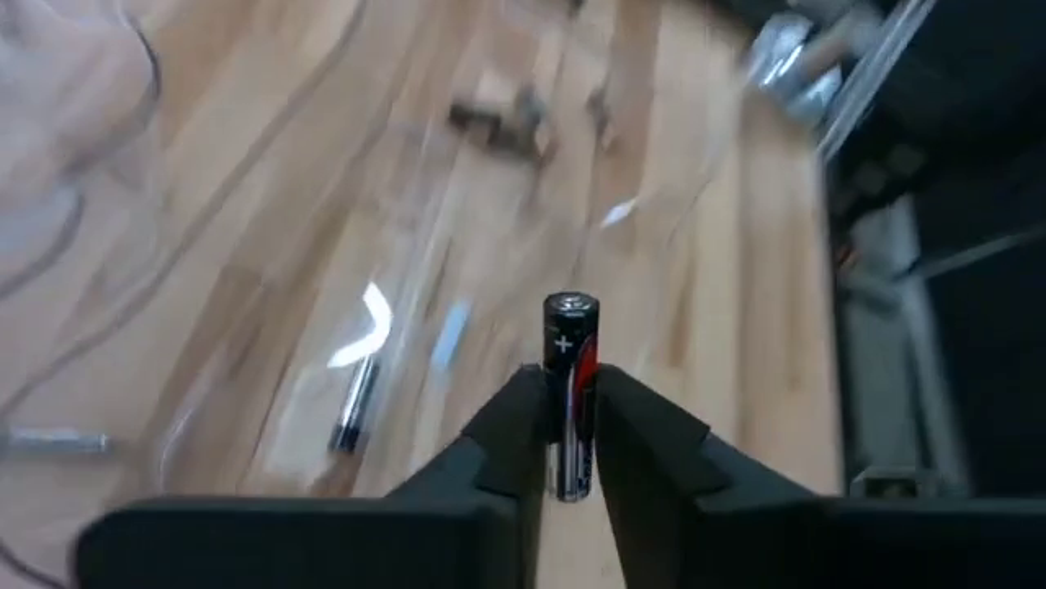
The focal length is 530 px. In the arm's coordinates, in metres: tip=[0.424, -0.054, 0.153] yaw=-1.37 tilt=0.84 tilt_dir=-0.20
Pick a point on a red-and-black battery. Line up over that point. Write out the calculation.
Red-and-black battery: at (571, 393)
Where the gripper would land: (409, 468)
Offset right in the image ≈ -0.004 m
Offset up in the image ≈ -0.002 m
Image right, in the arm's axes = (cos(yaw), sin(yaw)) = (cos(-1.37), sin(-1.37)) = (0.199, -0.980)
Image up, in the arm's axes = (-sin(yaw), cos(yaw)) = (0.980, 0.199)
Move = offset right × image right + offset up × image up = -0.004 × (0.199, -0.980) + (-0.002) × (0.980, 0.199) = (-0.003, 0.004) m
New position = tip + move = (0.424, -0.054) + (-0.003, 0.004) = (0.421, -0.050) m
Length of the move = √((-0.003)² + 0.004²) = 0.005 m
Already lined up (within 0.02 m)? 0.005 < 0.02, so yes
